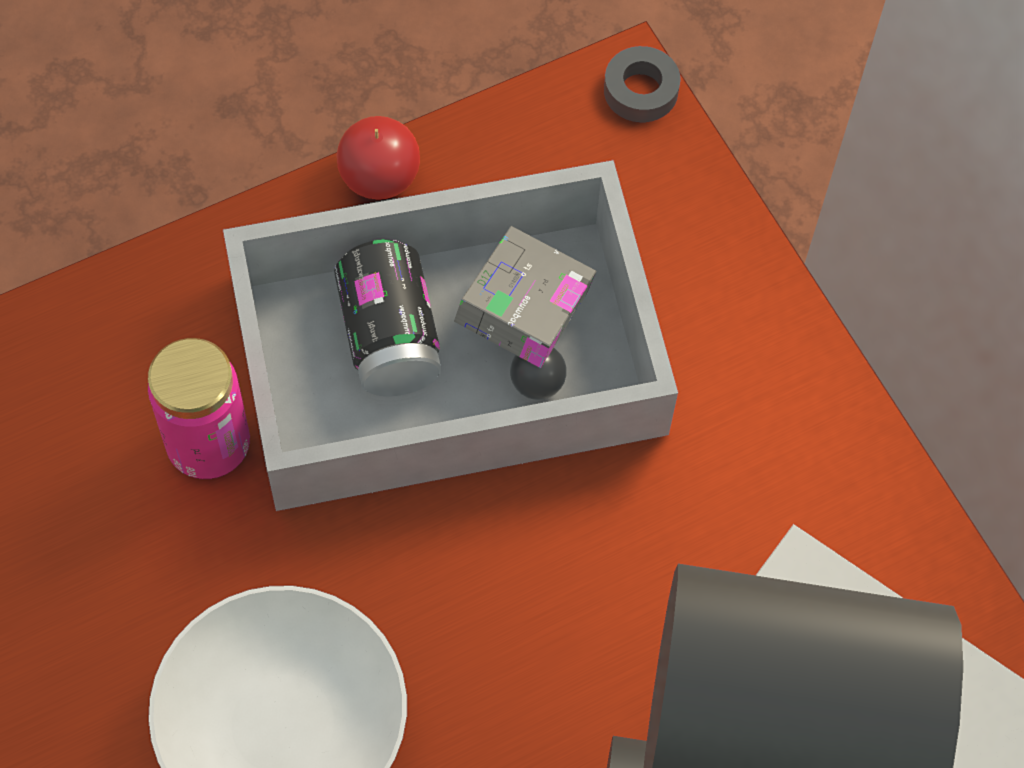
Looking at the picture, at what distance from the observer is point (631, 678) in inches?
59.02

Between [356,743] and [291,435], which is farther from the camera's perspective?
[291,435]

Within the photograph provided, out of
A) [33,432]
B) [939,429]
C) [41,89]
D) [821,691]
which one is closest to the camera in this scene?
[821,691]

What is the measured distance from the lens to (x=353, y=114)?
8.417 ft

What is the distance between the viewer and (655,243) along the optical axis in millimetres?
1652

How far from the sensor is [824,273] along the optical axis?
2365 millimetres

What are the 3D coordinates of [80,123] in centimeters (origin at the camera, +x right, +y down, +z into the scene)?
(-52.6, -31.8, 255.2)

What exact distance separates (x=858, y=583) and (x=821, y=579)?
0.084 feet

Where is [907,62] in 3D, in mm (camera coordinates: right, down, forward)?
(370, -301, 1958)

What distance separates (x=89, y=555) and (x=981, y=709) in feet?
2.11

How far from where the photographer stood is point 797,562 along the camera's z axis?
1.46 meters

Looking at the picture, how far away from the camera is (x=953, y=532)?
5.094ft

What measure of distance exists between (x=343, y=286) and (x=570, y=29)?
1.14 meters

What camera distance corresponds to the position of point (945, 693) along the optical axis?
726mm

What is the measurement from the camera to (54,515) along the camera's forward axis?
154.3cm

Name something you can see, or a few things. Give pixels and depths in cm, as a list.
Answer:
- jar [388,317]: 154.2 cm

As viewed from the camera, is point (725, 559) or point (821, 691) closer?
point (821, 691)

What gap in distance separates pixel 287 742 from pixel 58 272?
42.2 centimetres
